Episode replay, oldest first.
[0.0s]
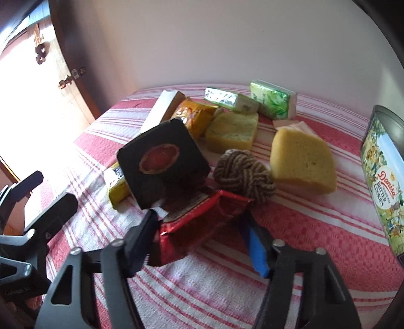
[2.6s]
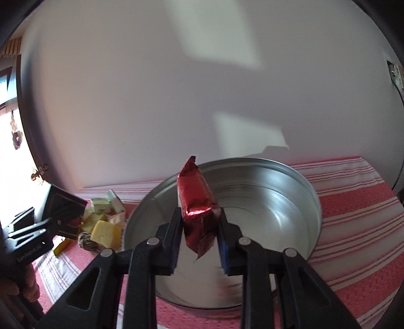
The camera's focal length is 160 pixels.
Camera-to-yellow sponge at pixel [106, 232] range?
The camera is 9.4 inches from the yellow sponge at pixel [106, 232].
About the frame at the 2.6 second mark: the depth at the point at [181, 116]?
I'd estimate 14.1 inches.
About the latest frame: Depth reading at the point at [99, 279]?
I'd estimate 1.9 inches.
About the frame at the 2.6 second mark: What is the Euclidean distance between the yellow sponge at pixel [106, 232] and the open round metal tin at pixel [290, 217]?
Roughly 12.5 inches.
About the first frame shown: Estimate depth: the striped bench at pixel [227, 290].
Roughly 3.3 inches.
